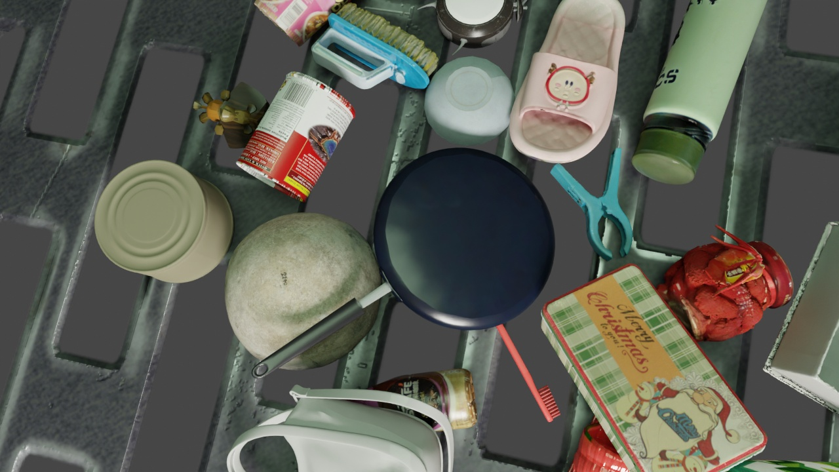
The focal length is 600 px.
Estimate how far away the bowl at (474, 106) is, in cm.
68.4
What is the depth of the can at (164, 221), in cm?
67.3
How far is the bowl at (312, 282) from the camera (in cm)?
64.3
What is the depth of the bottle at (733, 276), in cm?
59.3
